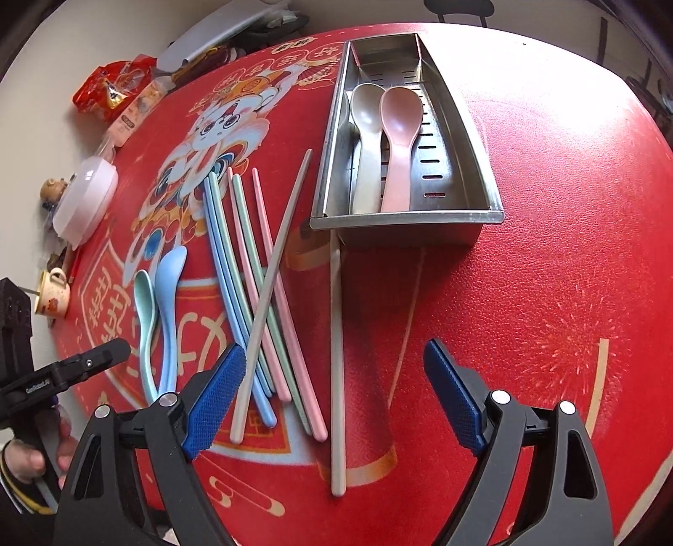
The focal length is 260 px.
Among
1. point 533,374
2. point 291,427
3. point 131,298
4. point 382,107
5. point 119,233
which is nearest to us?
point 533,374

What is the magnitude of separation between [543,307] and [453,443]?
3.63 inches

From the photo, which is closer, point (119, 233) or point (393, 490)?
point (393, 490)

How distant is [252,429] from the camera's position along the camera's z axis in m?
0.144

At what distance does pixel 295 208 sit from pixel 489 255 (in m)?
0.139

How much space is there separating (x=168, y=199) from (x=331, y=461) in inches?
12.92

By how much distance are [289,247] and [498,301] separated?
14.0 cm

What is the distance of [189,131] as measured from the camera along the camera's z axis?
332 mm

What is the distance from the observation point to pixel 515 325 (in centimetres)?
11.7

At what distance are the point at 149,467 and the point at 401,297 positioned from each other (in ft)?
0.923

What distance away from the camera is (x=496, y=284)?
12.8 cm

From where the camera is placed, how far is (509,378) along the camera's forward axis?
0.357ft

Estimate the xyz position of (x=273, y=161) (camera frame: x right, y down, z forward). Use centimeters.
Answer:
(-5.5, -11.1, 22.1)

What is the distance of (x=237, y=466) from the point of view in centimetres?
13.7

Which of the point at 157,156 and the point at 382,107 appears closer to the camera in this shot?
the point at 382,107

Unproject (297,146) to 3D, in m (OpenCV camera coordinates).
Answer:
(-0.032, -0.124, 0.217)

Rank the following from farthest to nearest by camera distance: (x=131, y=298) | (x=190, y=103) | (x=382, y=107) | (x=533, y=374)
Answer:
(x=190, y=103), (x=131, y=298), (x=382, y=107), (x=533, y=374)

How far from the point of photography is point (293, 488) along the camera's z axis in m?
0.123

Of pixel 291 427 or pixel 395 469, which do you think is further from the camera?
pixel 291 427

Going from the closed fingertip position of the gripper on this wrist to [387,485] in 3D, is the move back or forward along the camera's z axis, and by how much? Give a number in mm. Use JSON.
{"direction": "back", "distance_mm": 20}

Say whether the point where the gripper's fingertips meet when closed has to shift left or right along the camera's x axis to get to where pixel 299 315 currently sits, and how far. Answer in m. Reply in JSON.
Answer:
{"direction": "left", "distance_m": 0.021}

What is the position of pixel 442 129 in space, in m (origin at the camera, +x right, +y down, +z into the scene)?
(0.091, -0.124, 0.174)

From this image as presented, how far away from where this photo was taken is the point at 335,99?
0.165 m

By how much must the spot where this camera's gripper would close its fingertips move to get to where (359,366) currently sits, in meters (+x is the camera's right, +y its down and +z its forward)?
(0.014, 0.012, 0.009)

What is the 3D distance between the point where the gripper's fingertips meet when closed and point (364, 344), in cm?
2.2

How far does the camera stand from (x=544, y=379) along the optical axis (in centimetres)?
10.0

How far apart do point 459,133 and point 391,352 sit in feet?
0.485
